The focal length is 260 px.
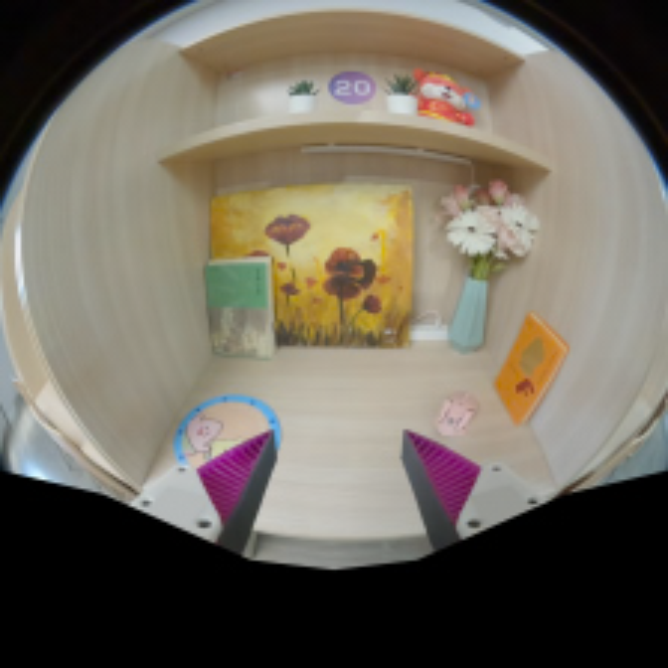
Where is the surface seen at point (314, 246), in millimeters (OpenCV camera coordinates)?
(-46, -200, 576)

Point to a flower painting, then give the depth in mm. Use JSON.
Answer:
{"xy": [314, 263], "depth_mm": 591}

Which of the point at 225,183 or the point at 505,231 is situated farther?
the point at 225,183

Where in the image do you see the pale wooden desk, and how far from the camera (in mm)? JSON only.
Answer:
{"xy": [335, 418], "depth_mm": 468}

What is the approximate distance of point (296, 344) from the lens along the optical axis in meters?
0.66

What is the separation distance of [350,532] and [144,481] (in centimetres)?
37.0

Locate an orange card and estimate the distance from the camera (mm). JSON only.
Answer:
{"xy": [532, 365], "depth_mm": 383}

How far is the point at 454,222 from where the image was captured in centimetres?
48.7

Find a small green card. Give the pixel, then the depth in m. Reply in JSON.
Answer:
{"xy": [240, 305], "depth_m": 0.594}

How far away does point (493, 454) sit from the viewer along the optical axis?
36.4cm

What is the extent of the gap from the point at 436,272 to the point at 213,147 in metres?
0.62

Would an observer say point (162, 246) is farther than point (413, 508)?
Yes

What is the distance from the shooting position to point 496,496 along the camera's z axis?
69 mm

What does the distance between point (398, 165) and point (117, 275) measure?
625 mm

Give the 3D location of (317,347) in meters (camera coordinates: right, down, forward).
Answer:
(-0.043, 0.036, 0.660)

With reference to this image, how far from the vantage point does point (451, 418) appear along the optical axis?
0.41 meters

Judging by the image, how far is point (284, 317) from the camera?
64.0 cm

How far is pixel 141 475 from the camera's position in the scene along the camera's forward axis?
0.31 metres

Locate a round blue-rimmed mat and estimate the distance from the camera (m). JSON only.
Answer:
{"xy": [228, 427], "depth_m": 0.444}

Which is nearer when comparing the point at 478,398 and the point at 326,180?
the point at 478,398

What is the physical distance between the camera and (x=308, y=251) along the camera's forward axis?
582mm

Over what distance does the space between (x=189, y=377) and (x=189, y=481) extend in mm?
522
